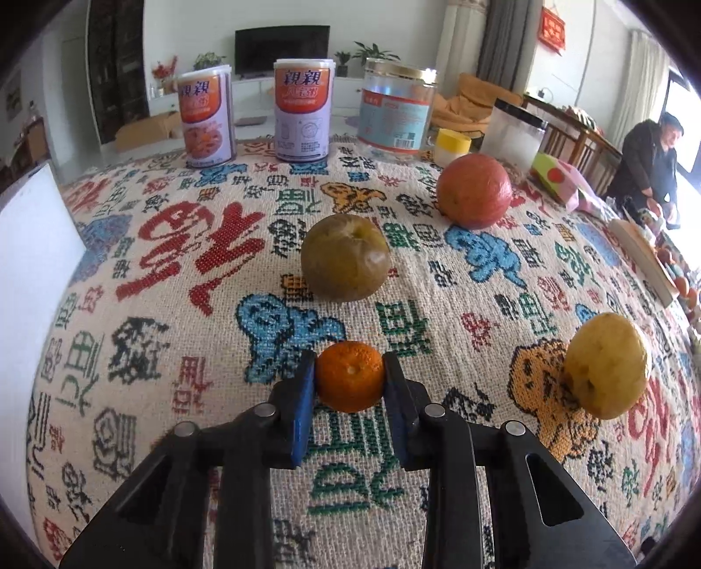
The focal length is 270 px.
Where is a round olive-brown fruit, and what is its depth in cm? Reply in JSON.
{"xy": [346, 257], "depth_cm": 12.9}
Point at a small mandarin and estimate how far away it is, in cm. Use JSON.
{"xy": [349, 382], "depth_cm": 10.1}
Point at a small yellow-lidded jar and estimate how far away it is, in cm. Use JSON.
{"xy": [454, 147], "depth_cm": 28.9}
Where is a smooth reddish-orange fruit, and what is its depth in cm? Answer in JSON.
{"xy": [474, 191], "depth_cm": 18.4}
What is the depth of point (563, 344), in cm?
14.9
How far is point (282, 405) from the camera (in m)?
0.081
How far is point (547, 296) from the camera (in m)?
0.179
